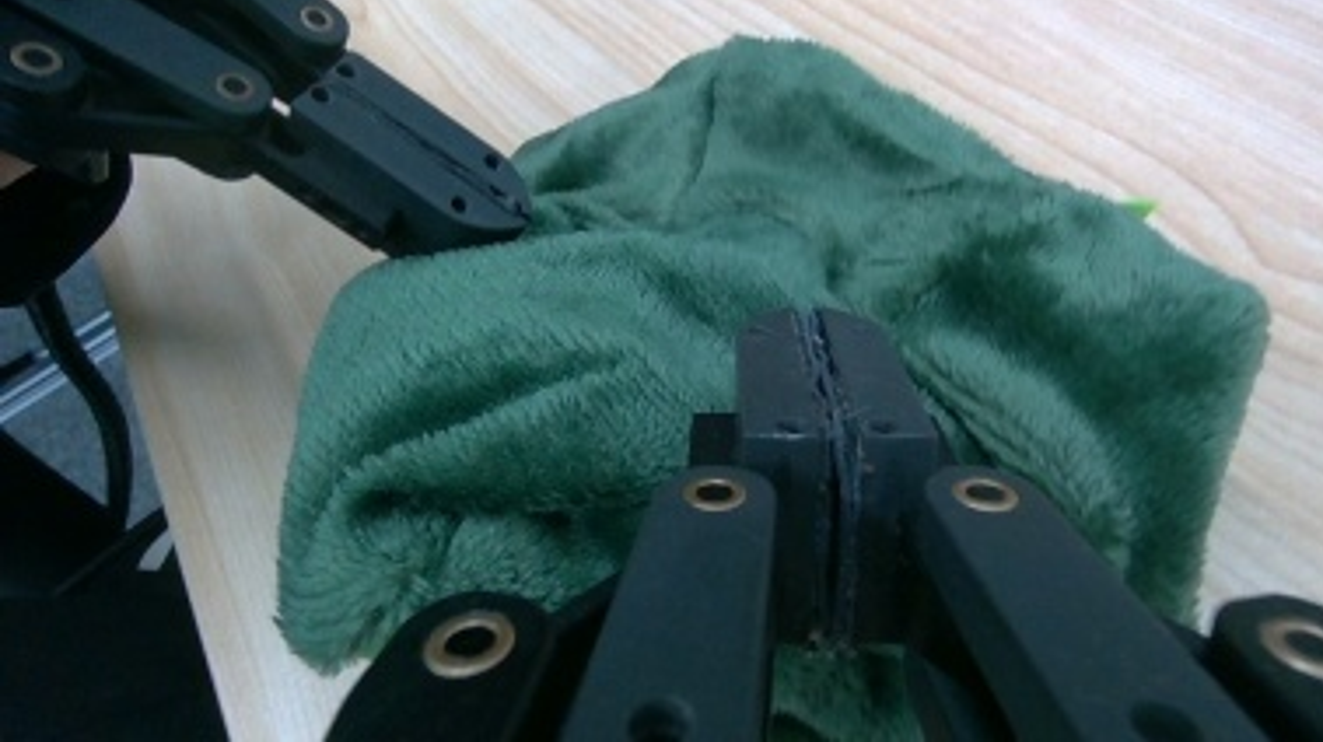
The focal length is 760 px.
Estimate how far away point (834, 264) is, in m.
0.13
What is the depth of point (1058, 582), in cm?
5.7
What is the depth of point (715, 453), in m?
0.08
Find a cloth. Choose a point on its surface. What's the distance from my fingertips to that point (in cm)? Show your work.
Where the fingertips would meet: pixel (800, 365), depth ≈ 11.2 cm
Cloth: pixel (764, 190), depth ≈ 15.7 cm
Forward = object depth - fingertip depth = 15.7 - 11.2 = 4.5 cm
Right of the fingertips ≈ -0.4 cm
Down from the fingertips ≈ -3.3 cm
Total distance = √(forward² + right² + down²) = √(4.5² + (-0.4)² + (-3.3)²) = 5.6 cm
